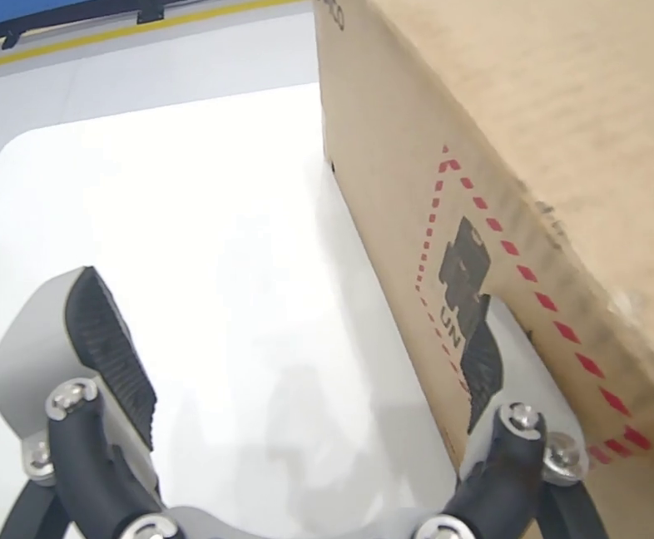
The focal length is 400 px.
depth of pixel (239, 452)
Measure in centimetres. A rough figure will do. 21 centimetres.
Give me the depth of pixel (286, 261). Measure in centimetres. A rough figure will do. 29 centimetres.
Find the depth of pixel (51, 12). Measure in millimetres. 1833 millimetres.
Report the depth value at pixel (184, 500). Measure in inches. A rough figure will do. 8 inches.
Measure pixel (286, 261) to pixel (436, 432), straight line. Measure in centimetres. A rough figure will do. 15 centimetres.
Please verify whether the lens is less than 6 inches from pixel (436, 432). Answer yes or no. No.
